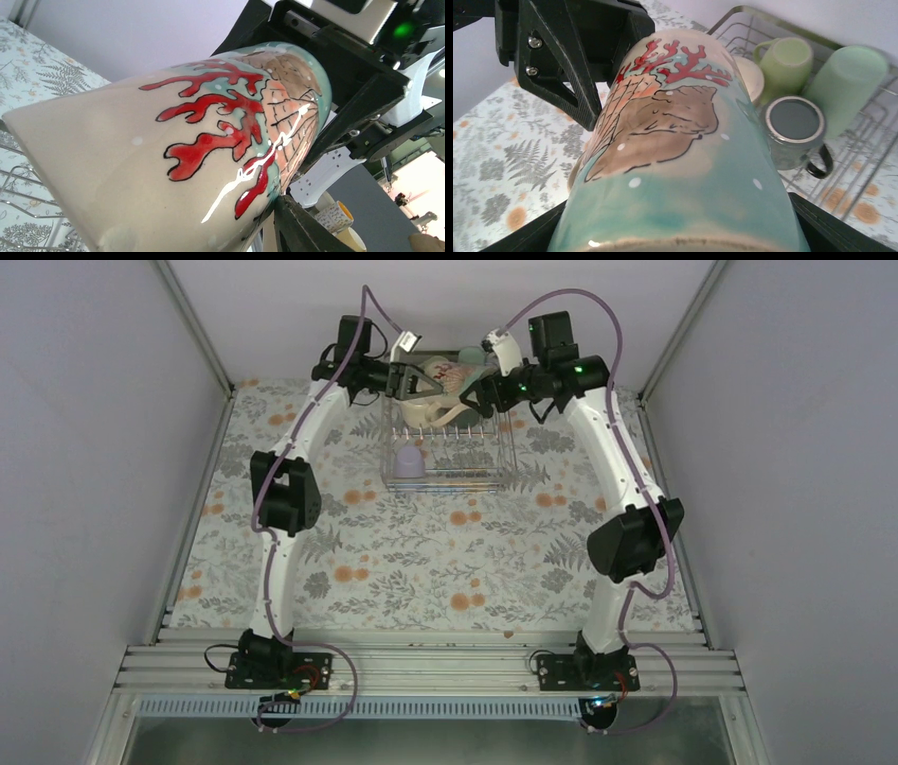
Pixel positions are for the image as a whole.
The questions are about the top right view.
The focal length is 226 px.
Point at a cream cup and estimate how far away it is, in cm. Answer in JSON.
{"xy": [751, 78], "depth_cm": 33.6}
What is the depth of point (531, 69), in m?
0.143
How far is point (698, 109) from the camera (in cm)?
7.6
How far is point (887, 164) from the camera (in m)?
0.356
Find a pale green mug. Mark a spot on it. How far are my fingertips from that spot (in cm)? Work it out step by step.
Where the fingertips would meet: pixel (681, 208), depth ≈ 9.5 cm
Pale green mug: pixel (784, 62), depth ≈ 32.1 cm
Forward = object depth − fingertip depth = 32.1 − 9.5 = 22.6 cm
Right of the fingertips ≈ 15.4 cm
Down from the fingertips ≈ -12.8 cm
Total distance = √(forward² + right² + down²) = √(22.6² + 15.4² + (-12.8)²) = 30.2 cm
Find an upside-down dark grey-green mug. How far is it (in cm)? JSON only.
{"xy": [792, 126], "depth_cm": 29.3}
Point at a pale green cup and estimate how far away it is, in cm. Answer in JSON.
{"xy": [846, 84], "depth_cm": 27.0}
